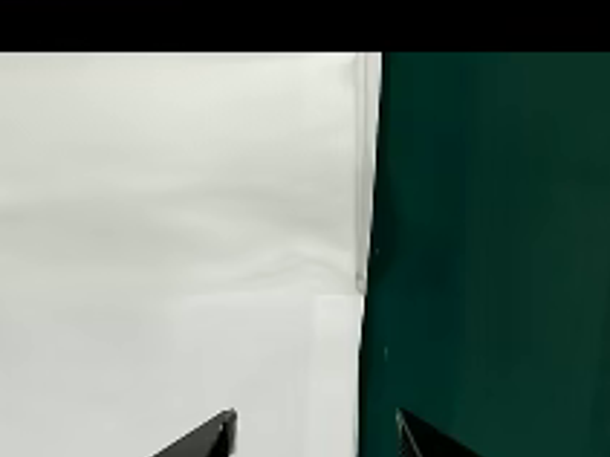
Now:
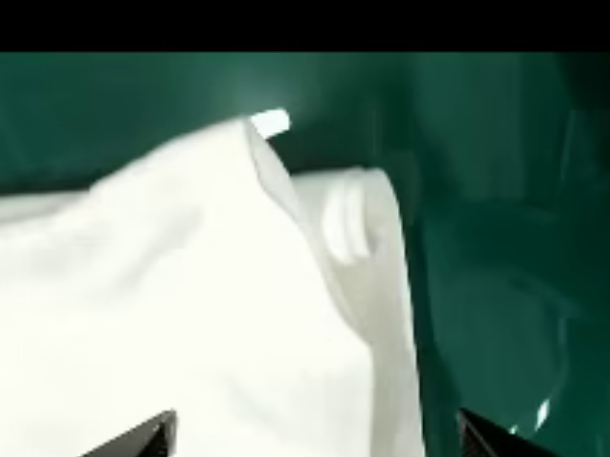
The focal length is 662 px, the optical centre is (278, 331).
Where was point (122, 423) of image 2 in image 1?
[200, 315]
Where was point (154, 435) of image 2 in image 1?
on the gripper
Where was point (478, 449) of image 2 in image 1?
on the gripper
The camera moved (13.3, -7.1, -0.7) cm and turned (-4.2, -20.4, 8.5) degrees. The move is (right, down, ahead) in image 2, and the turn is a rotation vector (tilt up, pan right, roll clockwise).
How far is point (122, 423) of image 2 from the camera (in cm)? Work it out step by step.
Same point in image 1: (200, 315)
Lens distortion: small
Without the rotation = (200, 315) rotated by (4.2, 20.4, -8.5) degrees = (433, 259)
Parallax in x = 433 - 122 = 311 px
Pixels from centre = 433 - 278 = 155 px
Depth = (focal length · move right - pixels from centre · move ahead) / parallax = (662 · 13.3 - 155 · (-0.7)) / 311 = (8804.6 - (-108.5)) / 311 = 8913.1 / 311 = 28.7 cm
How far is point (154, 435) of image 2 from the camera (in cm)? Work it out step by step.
Same point in image 1: it moves with the camera, so can't triangulate
Estimated depth ≈ 15.2 cm
